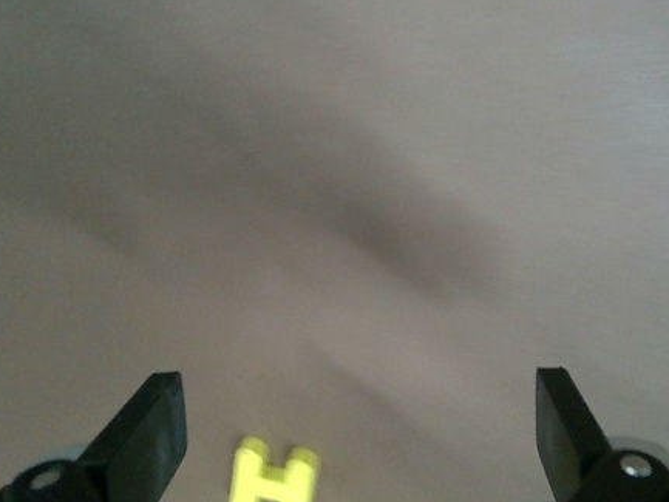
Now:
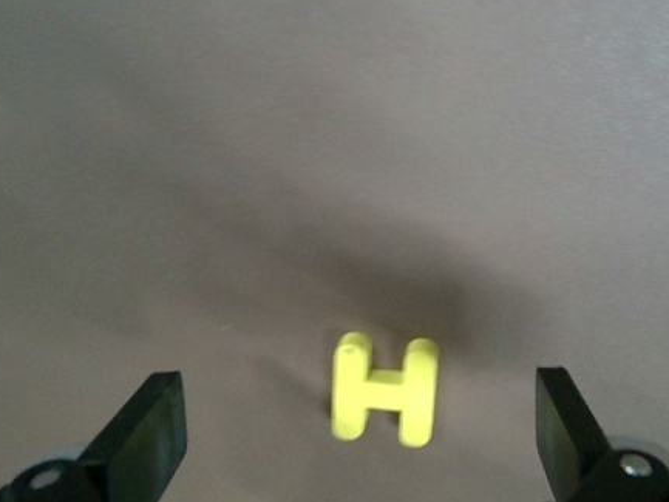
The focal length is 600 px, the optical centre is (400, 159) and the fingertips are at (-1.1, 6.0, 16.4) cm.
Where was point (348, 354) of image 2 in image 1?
[247, 457]
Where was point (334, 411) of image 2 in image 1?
[232, 495]
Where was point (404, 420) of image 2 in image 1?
out of view
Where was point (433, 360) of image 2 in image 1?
[311, 470]
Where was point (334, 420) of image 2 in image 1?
out of view
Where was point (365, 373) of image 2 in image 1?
[259, 469]
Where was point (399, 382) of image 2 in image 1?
[283, 481]
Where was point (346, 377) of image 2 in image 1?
[244, 470]
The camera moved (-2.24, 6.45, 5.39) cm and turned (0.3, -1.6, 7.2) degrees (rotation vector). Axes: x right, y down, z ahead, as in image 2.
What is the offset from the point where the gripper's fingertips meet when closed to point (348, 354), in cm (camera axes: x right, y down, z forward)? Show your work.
Match in image 1: (247, 457)
Lens distortion: small
Corrected for the turn = (247, 457) rotated by (-0.3, 1.6, -7.2) degrees = (303, 475)
Disparity in y = 475 - 354 = 121 px
Pixels from centre = 475 - 159 = 316 px
Depth = (focal length * move down - pixels from centre * move ahead) / disparity = (600 * 6.45 - 316 * 5.39) / 121 = (3870 - 1703.24) / 121 = 2166.76 / 121 = 17.9 cm
Right of the camera = (x - centre x) * depth / focal length = (348 - 400) * 17.9 / 600 = -1.6 cm
Down from the camera = (y - centre y) * depth / focal length = (354 - 159) * 17.9 / 600 = 5.8 cm
From the fingertips = (right, down, depth) - fingertips = (-1.6, 5.8, 17.9) - (-1.1, 6.0, 16.4) = (-0.5, -0.2, 1.5) cm
Would closing now pinch that exact spot? no
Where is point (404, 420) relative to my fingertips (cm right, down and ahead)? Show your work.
Match in image 1: out of view, so can't triangulate
Depth ~ 17.6 cm
Right of the camera = (x - centre x) * depth / focal length = (404 - 400) * 17.6 / 600 = 0.1 cm
Down from the camera = (y - centre y) * depth / focal length = (420 - 159) * 17.6 / 600 = 7.7 cm
From the fingertips = (right, down, depth) - fingertips = (0.1, 7.7, 17.6) - (-1.1, 6.0, 16.4) = (1.2, 1.7, 1.2) cm
Would closing now pinch that exact spot? no
